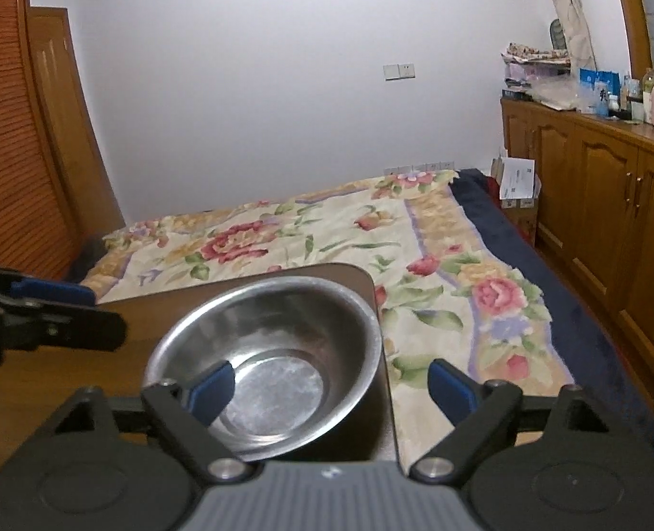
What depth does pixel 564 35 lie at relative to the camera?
1212 millimetres

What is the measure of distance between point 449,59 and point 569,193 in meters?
1.03

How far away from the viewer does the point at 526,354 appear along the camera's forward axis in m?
0.51

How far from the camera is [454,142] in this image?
6.384ft

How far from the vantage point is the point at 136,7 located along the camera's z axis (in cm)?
152.9

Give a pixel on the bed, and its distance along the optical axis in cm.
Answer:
(426, 254), 85.3 cm

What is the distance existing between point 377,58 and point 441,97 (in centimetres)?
43.5

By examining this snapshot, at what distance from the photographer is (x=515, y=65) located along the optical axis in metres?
1.50

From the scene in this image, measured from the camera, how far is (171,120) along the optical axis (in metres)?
1.93

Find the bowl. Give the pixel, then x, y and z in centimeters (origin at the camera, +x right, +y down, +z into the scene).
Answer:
[266,365], at (-3.9, 6.3, 21.7)

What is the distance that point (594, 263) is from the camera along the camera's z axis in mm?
1145

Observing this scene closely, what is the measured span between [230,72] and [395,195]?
1327 mm

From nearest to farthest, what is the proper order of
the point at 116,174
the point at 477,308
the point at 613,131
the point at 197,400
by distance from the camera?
1. the point at 197,400
2. the point at 477,308
3. the point at 613,131
4. the point at 116,174

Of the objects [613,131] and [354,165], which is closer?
[613,131]

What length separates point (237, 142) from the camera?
200.6 cm

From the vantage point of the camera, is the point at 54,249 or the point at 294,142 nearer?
the point at 54,249

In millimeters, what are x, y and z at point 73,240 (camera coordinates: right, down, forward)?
(-1061, -116, 1203)

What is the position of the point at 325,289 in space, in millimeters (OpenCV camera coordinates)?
(-1, 15, 216)

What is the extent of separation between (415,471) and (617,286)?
55.37 inches
